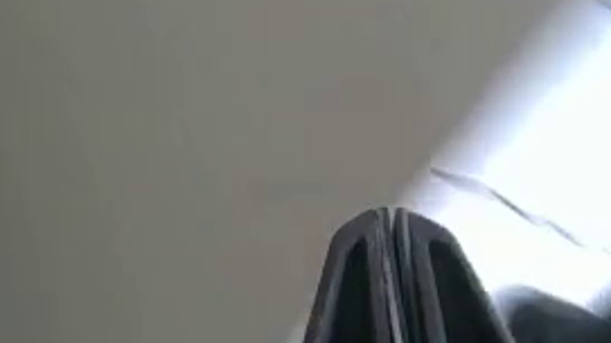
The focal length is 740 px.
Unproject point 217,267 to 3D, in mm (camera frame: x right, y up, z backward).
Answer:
(-66, -75, -563)

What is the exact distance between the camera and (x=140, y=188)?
1.719 feet

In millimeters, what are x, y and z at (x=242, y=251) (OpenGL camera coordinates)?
(-46, -61, -546)

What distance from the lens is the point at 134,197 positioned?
0.530 metres

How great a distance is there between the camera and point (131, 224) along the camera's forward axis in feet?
1.814

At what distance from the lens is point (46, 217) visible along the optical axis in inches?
22.11

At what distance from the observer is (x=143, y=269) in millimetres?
586

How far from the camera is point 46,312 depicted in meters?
0.638

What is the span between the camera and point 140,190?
20.69 inches

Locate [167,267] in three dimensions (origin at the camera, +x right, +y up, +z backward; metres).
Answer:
(-0.107, -0.076, -0.575)

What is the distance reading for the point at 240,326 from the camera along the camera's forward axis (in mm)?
569

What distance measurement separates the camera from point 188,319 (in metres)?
0.598
